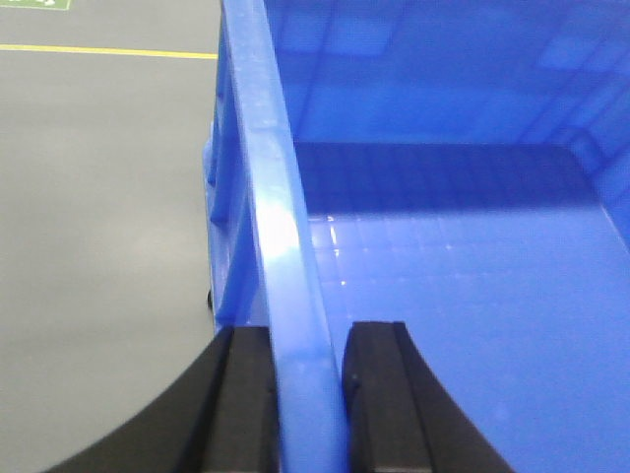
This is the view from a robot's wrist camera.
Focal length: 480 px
Q1. how far away is the spot at pixel (265, 236) from the blue bin at (462, 276)
Measure in inches.
A1. 9.7 inches

Q2. Tell me the distance between the camera and the blue bin at (462, 276). Measure in inches.
A2. 12.8 inches

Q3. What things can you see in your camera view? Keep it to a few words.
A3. A blue bin, dark gripper fingers, a grey surface with a yellow line, and a bit of something green.

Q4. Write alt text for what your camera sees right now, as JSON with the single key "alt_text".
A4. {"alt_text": "Two dark gripper fingers at the rim of a blue bin, with a grey surface beside it."}

Q5. From this vantage point, how far off is the spot at pixel (463, 361), in inches?
A5. 11.6 inches

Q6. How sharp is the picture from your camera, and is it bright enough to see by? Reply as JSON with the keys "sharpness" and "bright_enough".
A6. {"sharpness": "somewhat soft", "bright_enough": true}

Q7. How far does the spot at pixel (265, 236) lie from the point of view of this shot, in inches?
A7. 4.3 inches

